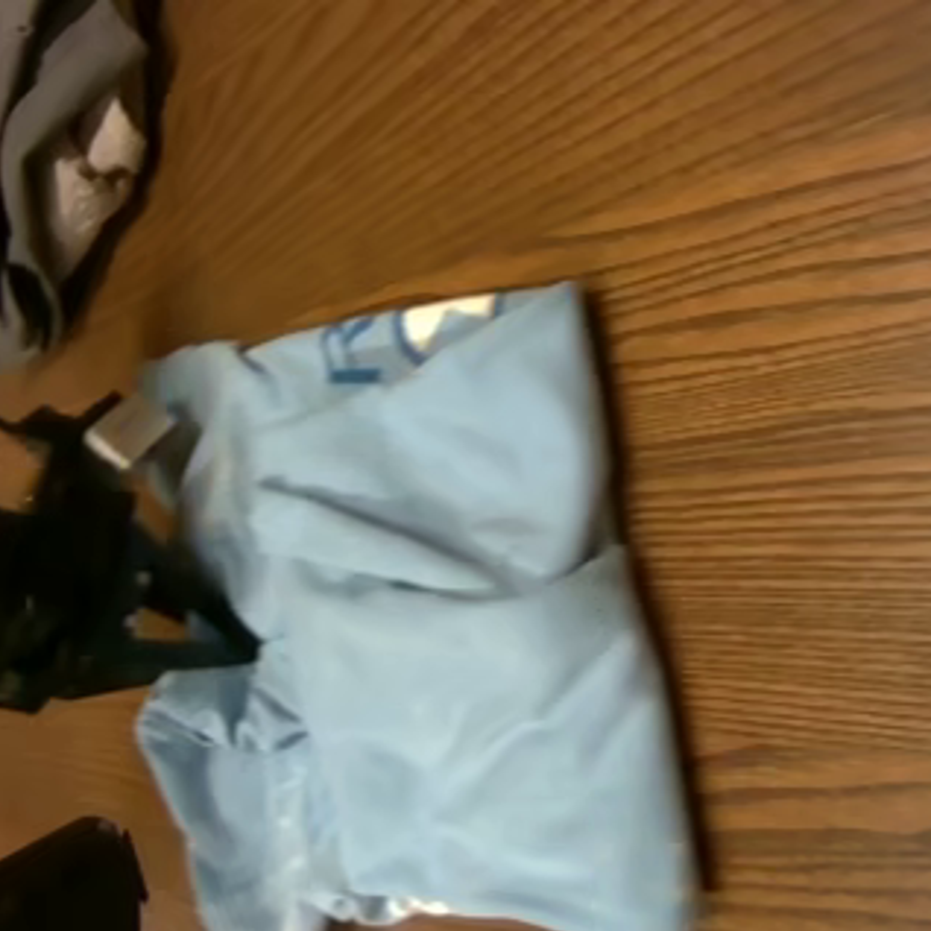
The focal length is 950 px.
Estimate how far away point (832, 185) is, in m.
0.25
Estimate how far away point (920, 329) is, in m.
0.23
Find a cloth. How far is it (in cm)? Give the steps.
Position in the image: (417, 771)
Edges: (339, 323), (435, 912)
Size in pixels = sqrt((435 - 339)^2 + (912 - 323)^2) = 597 px
True size ≈ 21.6 cm
Distance = focal length * true size / size in pixels = 950 * 21.6 / 597 = 34.4 cm
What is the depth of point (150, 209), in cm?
47.9
